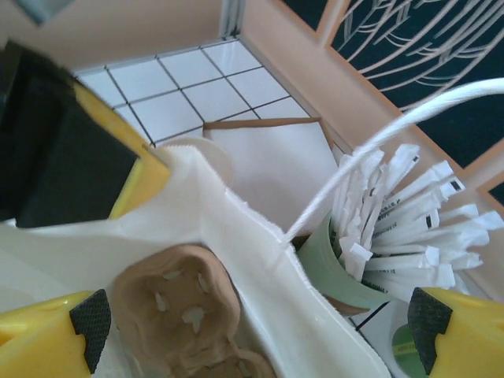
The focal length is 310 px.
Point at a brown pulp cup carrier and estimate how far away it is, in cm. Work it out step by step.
Position in the image: (176, 305)
Opposite edges: (133, 353), (239, 304)
Size in the image = √((239 - 133)² + (353 - 304)²) = 117 px
True size ≈ 10.0 cm
Depth = focal length · true size / size in the image = 310 · 10.0 / 117 = 26.5 cm
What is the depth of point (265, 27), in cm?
67.8
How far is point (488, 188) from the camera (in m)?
0.435
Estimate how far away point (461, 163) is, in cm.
45.1
